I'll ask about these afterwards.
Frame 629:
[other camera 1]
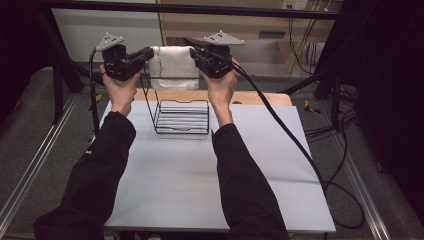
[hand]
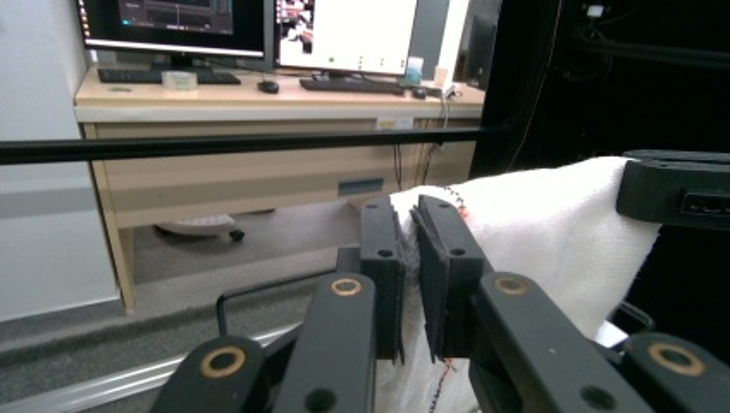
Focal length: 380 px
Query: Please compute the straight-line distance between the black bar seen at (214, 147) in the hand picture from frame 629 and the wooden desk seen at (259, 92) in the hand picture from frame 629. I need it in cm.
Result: 48.4
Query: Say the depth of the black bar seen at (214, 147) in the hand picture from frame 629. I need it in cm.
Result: 88.4
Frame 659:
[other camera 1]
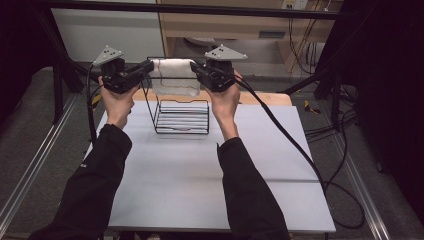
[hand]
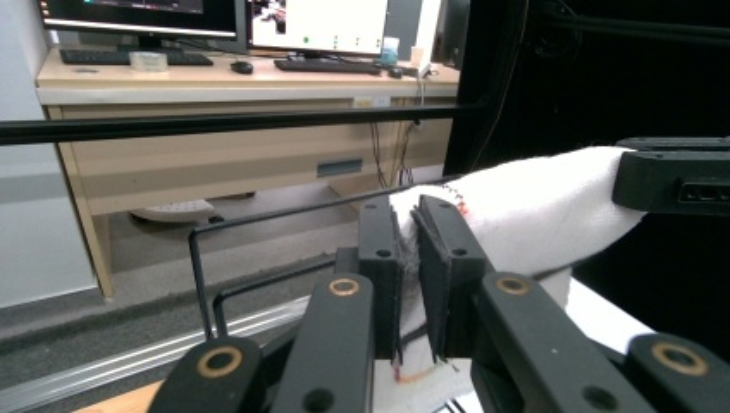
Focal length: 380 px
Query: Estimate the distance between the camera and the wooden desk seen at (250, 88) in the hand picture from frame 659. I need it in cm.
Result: 119.8
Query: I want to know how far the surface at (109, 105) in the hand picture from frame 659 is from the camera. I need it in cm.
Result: 102.9
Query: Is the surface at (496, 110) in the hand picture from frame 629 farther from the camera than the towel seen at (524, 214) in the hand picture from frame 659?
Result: yes
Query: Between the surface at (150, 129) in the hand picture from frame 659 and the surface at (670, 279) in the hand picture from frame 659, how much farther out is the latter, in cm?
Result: 27.6
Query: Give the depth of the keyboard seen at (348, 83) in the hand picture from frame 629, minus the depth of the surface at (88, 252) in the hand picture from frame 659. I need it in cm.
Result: 38.3
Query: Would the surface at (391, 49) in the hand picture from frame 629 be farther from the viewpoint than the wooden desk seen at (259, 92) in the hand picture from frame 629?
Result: yes
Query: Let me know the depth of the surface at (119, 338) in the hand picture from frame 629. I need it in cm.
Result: 120.8
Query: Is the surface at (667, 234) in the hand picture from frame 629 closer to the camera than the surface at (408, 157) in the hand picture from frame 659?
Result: yes
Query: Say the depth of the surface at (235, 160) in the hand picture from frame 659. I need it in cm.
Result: 133.5
